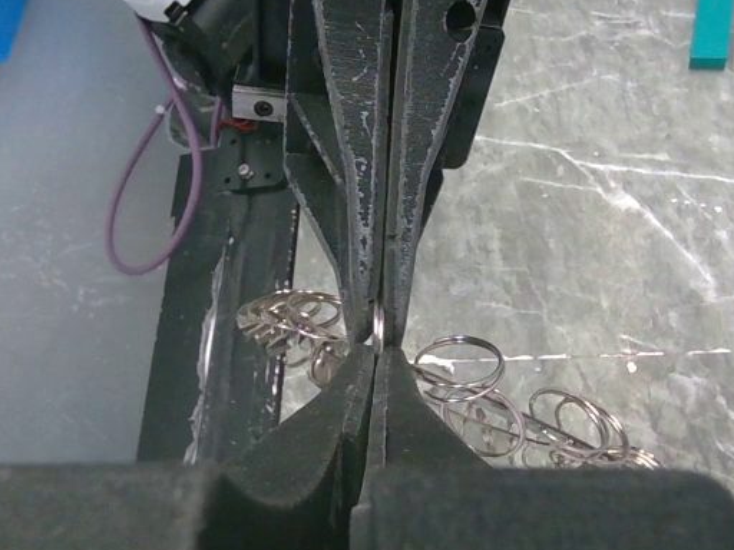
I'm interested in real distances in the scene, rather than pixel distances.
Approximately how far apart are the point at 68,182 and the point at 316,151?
532 millimetres

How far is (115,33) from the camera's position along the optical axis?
70.0 centimetres

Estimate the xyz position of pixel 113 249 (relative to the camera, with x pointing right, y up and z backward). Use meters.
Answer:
(-0.232, 0.023, -0.584)

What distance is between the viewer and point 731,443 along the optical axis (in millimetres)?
367

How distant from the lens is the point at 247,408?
0.49 m

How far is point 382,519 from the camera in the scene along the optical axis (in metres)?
0.03

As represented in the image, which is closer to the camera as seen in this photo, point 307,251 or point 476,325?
point 476,325

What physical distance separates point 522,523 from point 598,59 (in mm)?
529

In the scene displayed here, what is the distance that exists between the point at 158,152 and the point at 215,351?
0.22 m

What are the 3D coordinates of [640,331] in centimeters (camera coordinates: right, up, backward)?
(18.4, -3.8, -40.9)

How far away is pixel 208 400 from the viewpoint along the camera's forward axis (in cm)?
49.7

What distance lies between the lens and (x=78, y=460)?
1.701 feet

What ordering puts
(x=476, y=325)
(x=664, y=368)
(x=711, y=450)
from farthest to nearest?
(x=476, y=325) > (x=664, y=368) > (x=711, y=450)

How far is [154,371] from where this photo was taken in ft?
1.72

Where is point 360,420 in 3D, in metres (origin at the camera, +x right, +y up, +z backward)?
(-0.001, -0.023, -0.097)

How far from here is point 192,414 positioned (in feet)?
1.62

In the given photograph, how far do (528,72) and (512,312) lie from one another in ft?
0.68

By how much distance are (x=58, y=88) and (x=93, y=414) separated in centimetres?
37.9

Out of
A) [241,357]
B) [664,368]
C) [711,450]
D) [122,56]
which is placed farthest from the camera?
[122,56]

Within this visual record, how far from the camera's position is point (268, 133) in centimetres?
56.4

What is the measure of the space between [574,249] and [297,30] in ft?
1.06

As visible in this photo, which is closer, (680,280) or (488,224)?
(680,280)
